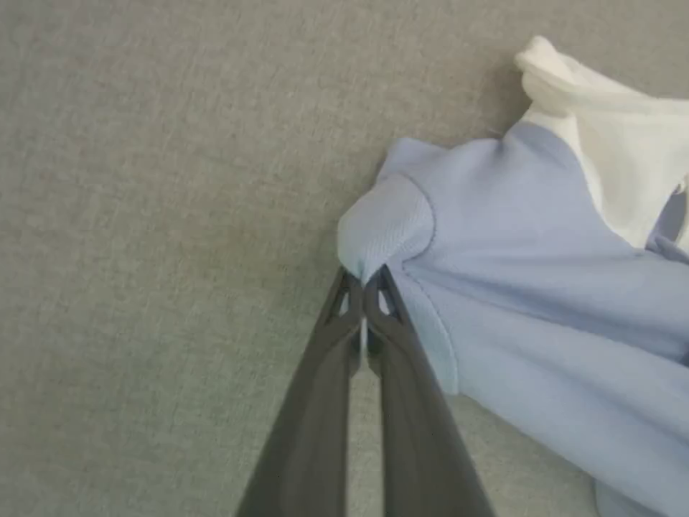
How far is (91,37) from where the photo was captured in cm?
12.4

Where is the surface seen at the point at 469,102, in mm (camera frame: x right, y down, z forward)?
(56, -71, 157)

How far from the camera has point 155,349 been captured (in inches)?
5.20

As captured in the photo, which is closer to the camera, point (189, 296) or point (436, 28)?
point (189, 296)

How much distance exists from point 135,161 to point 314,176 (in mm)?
65

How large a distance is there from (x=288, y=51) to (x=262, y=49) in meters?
0.01

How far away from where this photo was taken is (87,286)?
0.12 metres

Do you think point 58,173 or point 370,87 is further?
point 370,87

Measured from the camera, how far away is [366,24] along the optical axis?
14.7 cm

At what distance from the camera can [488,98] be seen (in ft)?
0.53

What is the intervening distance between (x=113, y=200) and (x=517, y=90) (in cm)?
18.1

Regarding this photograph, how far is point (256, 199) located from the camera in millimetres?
135

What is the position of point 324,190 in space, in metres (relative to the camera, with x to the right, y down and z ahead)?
(-0.008, -0.027, 0.140)

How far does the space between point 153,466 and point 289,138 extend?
13.7 cm

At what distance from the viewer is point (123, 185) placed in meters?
0.12

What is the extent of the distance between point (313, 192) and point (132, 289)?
0.07 m

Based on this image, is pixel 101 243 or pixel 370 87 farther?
pixel 370 87

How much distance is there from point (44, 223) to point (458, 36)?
0.18m

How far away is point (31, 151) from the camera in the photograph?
0.12 metres

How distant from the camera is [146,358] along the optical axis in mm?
132

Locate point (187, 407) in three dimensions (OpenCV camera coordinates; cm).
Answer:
(-6.0, 5.7, 13.6)
